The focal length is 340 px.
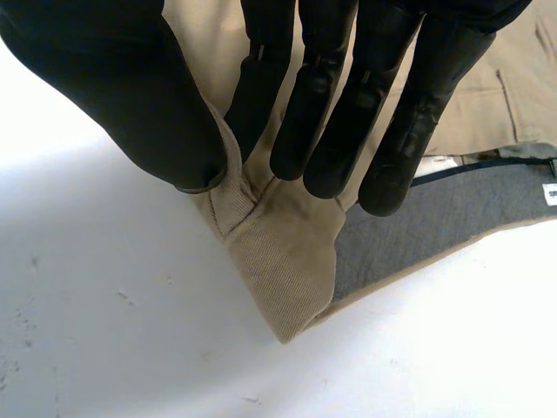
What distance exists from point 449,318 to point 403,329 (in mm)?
32

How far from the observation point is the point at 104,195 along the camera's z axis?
0.171 m

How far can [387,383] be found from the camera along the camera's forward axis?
0.181 meters

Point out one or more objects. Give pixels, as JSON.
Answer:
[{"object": "shorts", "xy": [279, 234]}]

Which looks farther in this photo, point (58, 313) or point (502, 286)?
point (502, 286)

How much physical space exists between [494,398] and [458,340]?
0.036m

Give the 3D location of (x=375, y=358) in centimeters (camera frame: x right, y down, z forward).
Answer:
(5.4, 8.2, 18.3)

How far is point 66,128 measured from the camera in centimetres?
17.2

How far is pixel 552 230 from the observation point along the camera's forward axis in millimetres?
233

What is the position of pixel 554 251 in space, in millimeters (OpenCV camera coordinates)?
(189, 30, 229)

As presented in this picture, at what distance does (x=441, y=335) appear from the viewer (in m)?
0.194

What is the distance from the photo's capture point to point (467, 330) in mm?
199

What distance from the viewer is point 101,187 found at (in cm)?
17.1

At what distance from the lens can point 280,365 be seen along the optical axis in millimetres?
174

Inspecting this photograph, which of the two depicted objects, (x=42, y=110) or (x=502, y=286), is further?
(x=502, y=286)

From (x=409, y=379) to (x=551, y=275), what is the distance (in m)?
0.126

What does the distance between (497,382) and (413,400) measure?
0.181 ft
